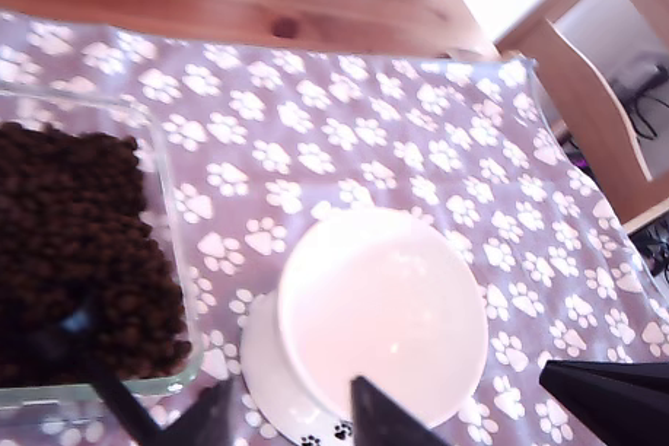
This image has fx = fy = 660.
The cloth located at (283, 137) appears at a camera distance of 53.5 cm.
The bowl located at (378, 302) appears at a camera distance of 41.0 cm.
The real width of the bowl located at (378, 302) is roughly 15.1 cm.
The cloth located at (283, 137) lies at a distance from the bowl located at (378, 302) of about 18.5 cm.
